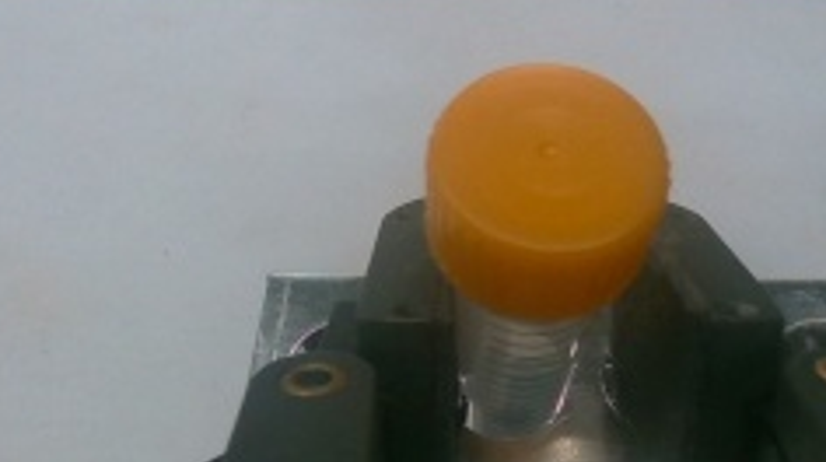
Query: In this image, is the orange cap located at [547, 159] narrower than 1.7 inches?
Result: yes
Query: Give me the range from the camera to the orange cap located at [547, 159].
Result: 2.3 inches
